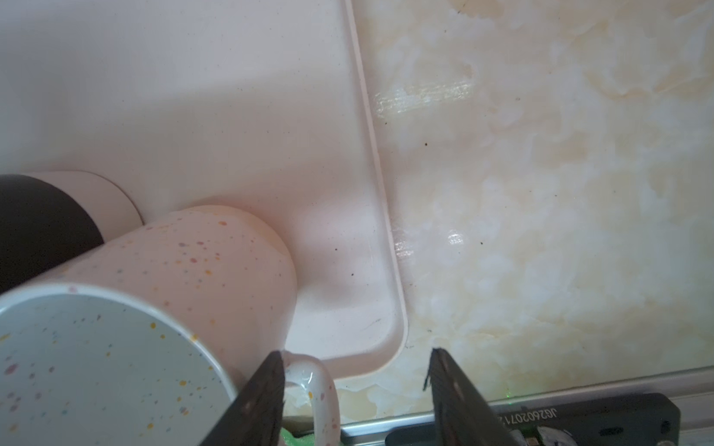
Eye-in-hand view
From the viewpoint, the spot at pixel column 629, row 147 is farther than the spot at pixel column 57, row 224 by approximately 38 mm.
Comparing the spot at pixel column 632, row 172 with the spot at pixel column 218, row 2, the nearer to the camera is the spot at pixel column 218, row 2.
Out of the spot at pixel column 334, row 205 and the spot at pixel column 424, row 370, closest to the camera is the spot at pixel column 334, row 205.
